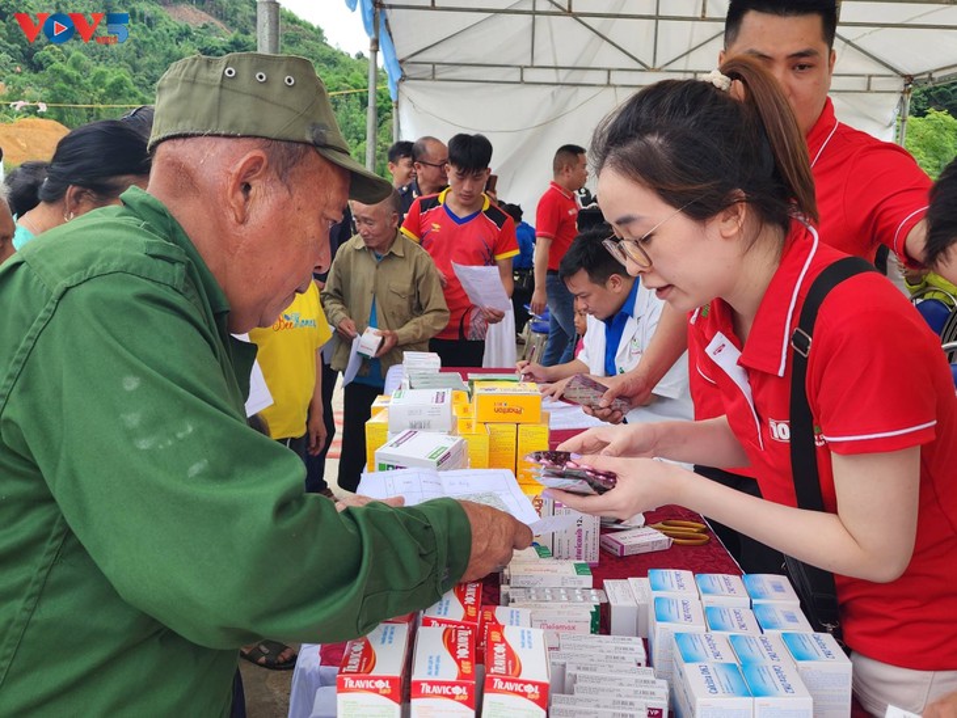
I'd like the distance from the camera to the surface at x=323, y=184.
1.23 m
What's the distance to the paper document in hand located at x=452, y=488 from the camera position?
1.69 m
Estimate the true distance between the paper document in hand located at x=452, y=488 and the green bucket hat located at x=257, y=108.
0.71 m
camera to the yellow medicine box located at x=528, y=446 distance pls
1.96 m
